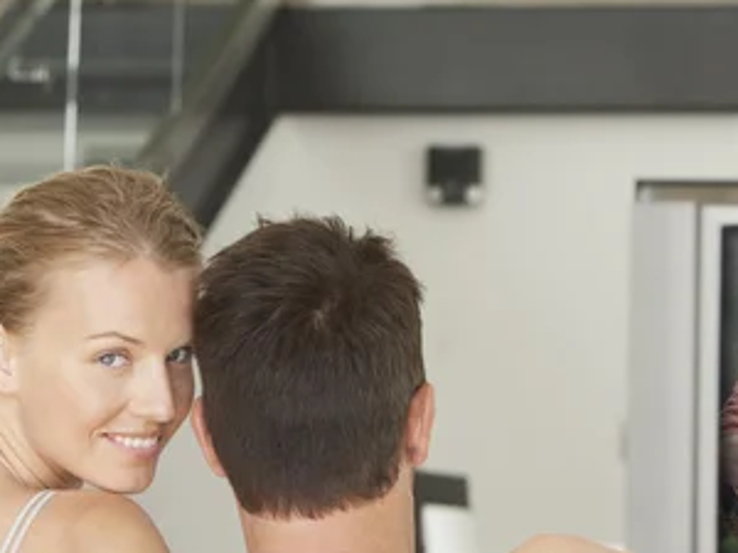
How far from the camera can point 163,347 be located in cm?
214

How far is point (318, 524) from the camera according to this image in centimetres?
198

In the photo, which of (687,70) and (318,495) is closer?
(318,495)

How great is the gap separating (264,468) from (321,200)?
6.76m

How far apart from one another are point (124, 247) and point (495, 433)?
6437 mm

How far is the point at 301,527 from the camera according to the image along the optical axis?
1.98m

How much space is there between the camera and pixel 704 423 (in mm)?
3333

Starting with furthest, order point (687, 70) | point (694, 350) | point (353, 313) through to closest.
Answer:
point (687, 70) > point (694, 350) > point (353, 313)

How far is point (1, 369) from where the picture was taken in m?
2.21

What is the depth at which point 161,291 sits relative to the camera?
2.15m

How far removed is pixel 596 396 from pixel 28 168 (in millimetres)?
2360

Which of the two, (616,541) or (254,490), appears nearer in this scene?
(254,490)

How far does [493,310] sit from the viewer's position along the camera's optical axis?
8.55m

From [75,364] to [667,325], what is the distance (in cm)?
140

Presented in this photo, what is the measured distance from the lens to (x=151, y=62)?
7.74 m

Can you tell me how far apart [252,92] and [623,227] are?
4.21ft

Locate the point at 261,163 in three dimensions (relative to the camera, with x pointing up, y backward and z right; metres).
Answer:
(0.38, -8.63, -0.36)

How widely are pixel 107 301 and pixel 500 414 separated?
6417 millimetres

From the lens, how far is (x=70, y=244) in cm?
217

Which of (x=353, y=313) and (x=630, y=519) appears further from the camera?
(x=630, y=519)

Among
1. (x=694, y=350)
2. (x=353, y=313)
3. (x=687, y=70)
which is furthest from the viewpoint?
(x=687, y=70)

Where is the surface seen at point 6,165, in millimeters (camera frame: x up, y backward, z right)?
(287, -6764, -942)

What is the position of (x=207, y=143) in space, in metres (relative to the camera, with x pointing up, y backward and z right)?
(0.41, -8.05, -0.50)
